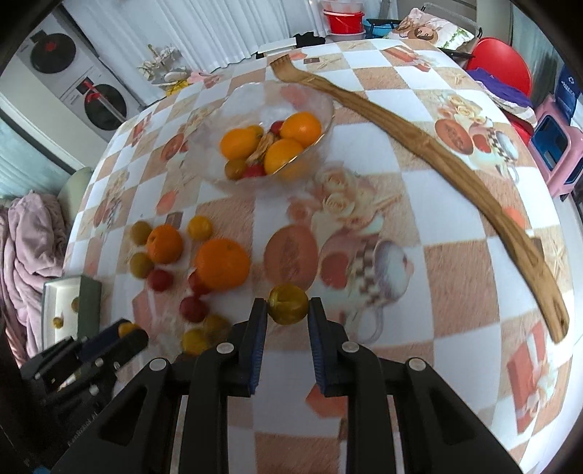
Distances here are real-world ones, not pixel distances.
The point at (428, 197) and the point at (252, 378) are 16.9 cm apart.
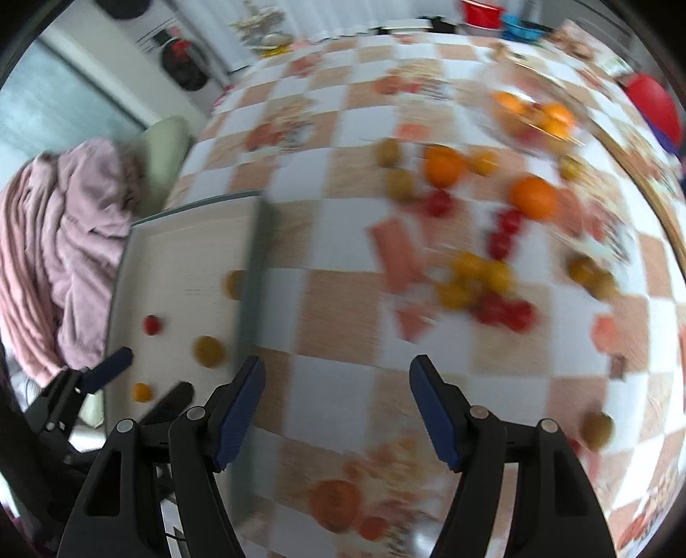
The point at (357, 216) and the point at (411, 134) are 10.6 cm apart.
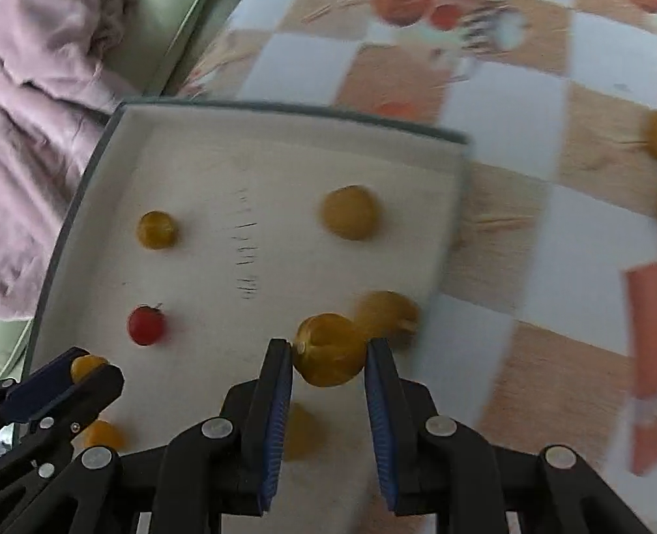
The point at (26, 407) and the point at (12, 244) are 40.2 cm apart.
